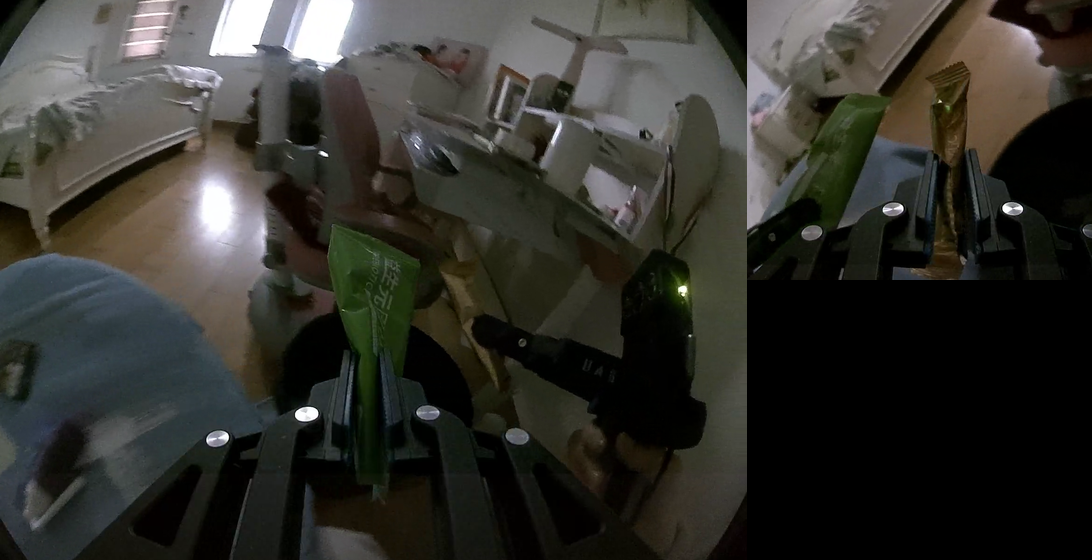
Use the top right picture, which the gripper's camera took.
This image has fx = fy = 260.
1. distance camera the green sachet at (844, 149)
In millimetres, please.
172mm
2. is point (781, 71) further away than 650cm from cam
no
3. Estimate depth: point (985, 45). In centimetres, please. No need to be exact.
153cm
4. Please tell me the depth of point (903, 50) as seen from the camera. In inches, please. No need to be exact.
76in
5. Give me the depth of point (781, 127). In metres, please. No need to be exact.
2.54m
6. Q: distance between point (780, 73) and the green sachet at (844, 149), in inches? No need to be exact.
142in
